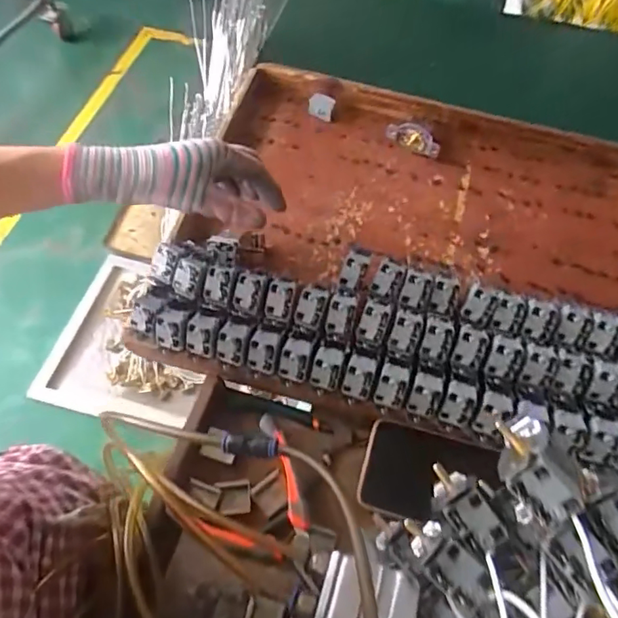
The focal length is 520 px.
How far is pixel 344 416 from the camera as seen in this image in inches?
18.30

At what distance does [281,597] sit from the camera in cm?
38.4

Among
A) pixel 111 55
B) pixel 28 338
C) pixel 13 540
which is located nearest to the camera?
pixel 13 540

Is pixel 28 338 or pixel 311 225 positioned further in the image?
pixel 28 338

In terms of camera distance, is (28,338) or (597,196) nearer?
(597,196)

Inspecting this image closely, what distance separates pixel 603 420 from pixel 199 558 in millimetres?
335

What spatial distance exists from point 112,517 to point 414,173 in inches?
18.96

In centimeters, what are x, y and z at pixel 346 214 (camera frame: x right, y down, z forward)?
(4.3, -10.7, 58.4)

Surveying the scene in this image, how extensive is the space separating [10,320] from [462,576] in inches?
57.72

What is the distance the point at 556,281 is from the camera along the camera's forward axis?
0.555m

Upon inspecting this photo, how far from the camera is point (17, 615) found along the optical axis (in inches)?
12.05

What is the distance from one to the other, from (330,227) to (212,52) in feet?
1.272

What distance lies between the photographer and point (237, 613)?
36.9 centimetres

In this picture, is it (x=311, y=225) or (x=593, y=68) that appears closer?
(x=311, y=225)

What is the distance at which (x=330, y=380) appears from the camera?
433 mm

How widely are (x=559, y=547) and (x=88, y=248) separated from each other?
57.14 inches

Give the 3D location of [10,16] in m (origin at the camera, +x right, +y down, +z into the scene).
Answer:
(-1.203, -1.180, 2.081)

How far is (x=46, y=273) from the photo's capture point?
1.447m

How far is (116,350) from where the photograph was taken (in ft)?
4.140

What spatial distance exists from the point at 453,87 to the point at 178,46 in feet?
4.707

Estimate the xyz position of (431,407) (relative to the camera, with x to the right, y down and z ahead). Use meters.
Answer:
(0.101, 0.081, 0.426)

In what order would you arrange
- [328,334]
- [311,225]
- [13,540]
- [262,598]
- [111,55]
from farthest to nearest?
[111,55] → [311,225] → [328,334] → [262,598] → [13,540]

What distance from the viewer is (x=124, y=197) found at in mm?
398
